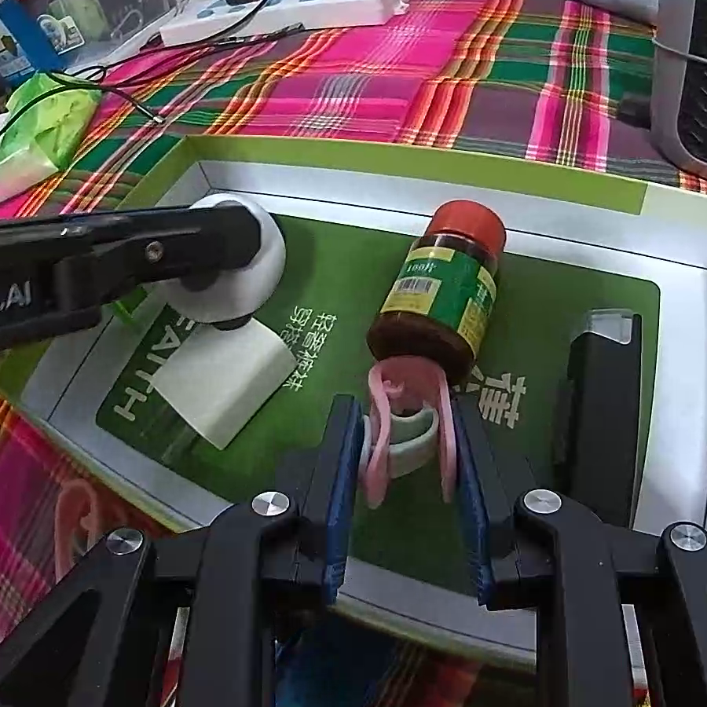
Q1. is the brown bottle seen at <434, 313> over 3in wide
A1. no

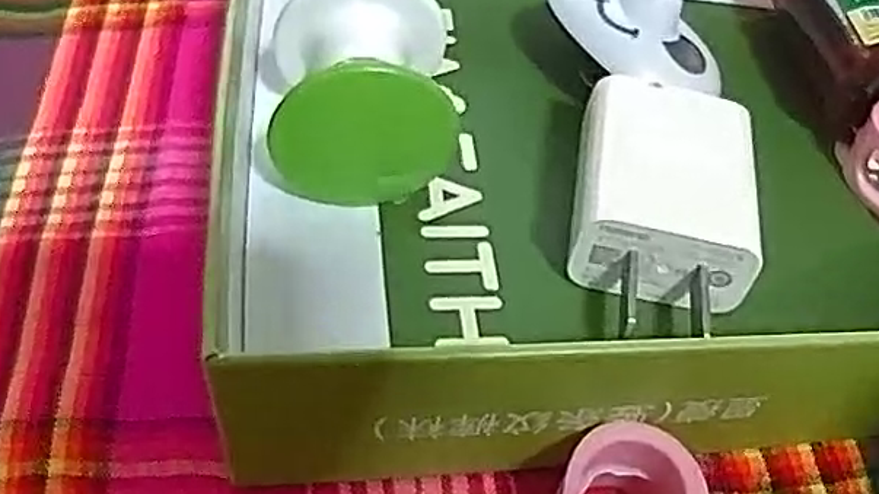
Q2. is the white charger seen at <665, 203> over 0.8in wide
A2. yes

